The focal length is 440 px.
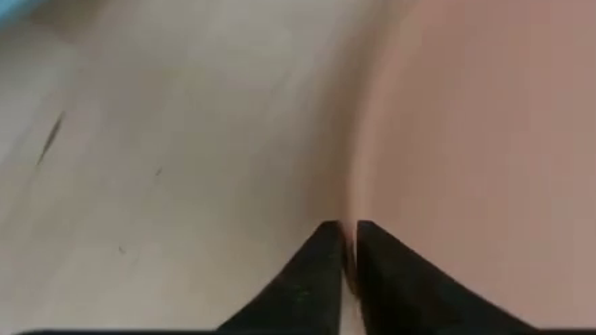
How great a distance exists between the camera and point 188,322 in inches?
4.43

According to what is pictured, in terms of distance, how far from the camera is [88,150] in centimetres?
9.9

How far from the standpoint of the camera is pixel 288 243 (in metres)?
0.115

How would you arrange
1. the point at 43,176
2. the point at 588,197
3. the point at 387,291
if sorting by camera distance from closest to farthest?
the point at 387,291, the point at 43,176, the point at 588,197

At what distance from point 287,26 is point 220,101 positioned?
0.024 m

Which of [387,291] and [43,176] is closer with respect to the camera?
[387,291]

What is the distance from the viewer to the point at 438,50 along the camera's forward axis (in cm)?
11.4

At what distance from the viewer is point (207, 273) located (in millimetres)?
111

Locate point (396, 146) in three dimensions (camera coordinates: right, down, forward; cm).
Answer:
(2.6, -0.6, 11.6)

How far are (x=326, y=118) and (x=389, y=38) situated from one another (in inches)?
1.04

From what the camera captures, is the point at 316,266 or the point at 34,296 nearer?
the point at 316,266

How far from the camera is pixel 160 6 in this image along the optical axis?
0.098 meters

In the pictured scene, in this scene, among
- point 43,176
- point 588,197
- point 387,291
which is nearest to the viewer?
point 387,291

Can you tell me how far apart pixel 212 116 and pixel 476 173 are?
74mm

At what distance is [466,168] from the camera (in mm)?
121

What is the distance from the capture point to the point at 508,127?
0.122 meters

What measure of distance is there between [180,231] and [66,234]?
25mm

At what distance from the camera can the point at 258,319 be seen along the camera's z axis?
0.061 m

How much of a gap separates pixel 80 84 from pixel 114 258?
4.1 cm

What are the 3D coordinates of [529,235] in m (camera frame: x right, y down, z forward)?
(0.070, 0.021, 0.130)

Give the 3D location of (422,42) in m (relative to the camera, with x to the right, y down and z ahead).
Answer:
(0.033, -0.033, 0.113)

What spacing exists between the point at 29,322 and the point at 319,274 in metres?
0.074

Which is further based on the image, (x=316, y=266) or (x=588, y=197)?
(x=588, y=197)
